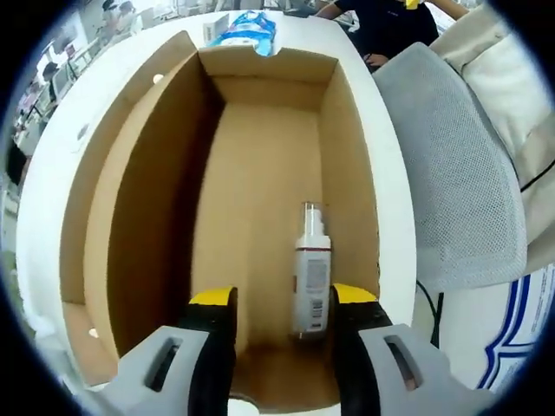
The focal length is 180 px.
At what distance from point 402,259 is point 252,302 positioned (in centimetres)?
17.7

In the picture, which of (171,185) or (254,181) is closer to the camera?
(171,185)

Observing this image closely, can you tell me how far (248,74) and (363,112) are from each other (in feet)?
0.603

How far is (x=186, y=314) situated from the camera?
0.068 meters

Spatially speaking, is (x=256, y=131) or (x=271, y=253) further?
(x=256, y=131)

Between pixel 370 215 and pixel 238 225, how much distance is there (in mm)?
116

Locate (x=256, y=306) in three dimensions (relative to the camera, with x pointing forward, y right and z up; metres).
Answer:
(0.147, -0.025, -0.090)

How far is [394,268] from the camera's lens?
6.97 inches

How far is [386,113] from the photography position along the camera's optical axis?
0.832 feet

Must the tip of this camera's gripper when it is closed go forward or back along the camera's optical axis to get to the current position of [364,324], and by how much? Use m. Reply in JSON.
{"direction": "back", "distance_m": 0.061}

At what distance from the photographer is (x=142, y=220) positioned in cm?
10.2

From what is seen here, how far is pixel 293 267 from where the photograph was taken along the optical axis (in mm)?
162

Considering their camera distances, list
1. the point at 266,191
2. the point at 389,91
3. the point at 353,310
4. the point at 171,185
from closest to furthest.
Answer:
the point at 353,310, the point at 171,185, the point at 266,191, the point at 389,91

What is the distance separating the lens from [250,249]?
0.162 meters

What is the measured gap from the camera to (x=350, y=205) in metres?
0.125

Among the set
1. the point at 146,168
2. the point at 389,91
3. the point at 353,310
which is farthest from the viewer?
the point at 389,91

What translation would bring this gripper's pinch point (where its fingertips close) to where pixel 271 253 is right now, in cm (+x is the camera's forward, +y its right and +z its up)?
(3.9, -0.9, 0.7)

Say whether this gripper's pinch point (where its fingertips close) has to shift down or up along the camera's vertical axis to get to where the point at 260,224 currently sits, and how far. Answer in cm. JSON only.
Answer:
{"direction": "up", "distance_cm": 3.3}

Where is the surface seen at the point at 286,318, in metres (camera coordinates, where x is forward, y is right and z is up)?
(0.146, 0.002, -0.103)

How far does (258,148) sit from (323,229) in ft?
0.365

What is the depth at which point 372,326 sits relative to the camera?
0.061 metres

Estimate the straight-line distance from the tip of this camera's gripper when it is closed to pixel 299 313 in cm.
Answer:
3.8

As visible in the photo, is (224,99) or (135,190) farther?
(224,99)

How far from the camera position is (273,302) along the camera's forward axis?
149 millimetres

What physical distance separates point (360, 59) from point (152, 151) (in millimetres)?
482

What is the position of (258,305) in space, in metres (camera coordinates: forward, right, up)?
(0.147, -0.023, -0.090)

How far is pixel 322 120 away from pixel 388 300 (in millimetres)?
229
